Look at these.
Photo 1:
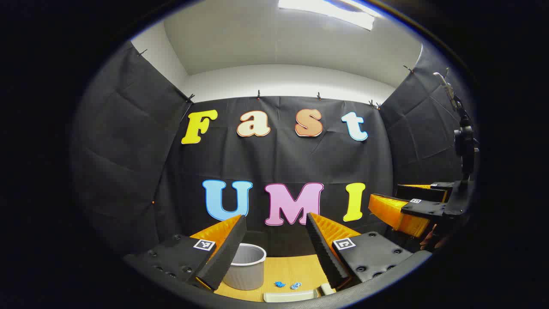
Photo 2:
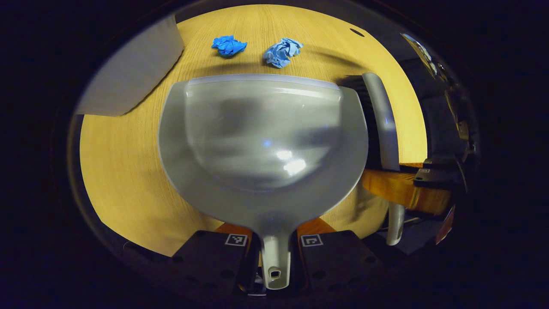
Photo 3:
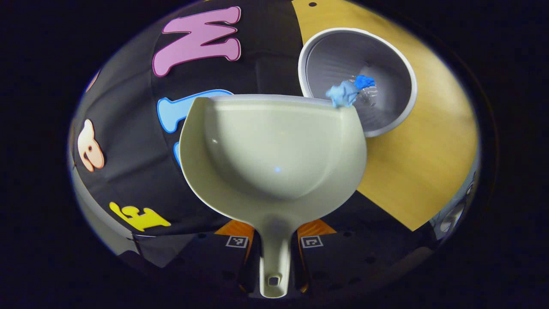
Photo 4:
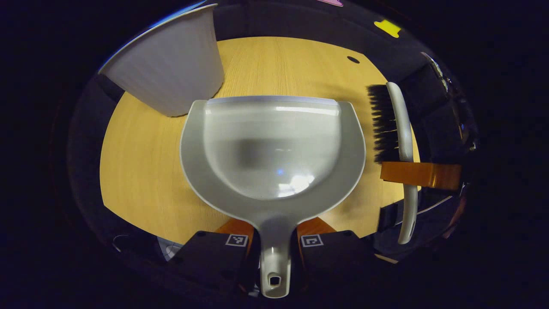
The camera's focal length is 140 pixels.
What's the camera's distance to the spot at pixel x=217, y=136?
It's 12.6 centimetres away.
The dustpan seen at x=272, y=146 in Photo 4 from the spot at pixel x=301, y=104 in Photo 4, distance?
Best guess: 5.6 centimetres.
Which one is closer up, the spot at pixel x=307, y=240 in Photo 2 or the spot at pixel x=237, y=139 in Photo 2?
Closer: the spot at pixel x=307, y=240 in Photo 2
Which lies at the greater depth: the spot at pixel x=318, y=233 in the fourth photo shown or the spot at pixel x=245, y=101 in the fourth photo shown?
the spot at pixel x=245, y=101 in the fourth photo shown
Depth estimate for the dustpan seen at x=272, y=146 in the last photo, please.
The dustpan seen at x=272, y=146 in the last photo sits about 12.8 centimetres away.
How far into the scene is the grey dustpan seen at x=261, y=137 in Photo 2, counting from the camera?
The camera is 13.3 centimetres from the grey dustpan seen at x=261, y=137 in Photo 2.
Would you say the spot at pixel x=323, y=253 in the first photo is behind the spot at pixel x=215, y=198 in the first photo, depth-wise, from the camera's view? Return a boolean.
false
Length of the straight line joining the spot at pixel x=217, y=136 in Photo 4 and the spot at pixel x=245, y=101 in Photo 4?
Around 4.8 centimetres.
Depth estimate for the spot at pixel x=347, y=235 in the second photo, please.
Close to 6.6 centimetres.
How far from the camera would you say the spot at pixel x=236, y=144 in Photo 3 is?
Estimated at 12.4 centimetres.
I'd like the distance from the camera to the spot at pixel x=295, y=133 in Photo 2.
It's 13.5 centimetres away.
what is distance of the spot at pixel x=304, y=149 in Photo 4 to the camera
12.8 centimetres or so.
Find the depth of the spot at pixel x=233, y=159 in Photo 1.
I'd estimate 65.0 centimetres.
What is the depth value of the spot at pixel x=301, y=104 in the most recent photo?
That's 12.6 centimetres.
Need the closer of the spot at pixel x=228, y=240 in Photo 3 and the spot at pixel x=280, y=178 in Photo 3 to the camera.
Pretty sure it's the spot at pixel x=228, y=240 in Photo 3.
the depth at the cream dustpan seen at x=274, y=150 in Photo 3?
It's 12.4 centimetres away.
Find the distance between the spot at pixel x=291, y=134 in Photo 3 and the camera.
12.4 centimetres, roughly.
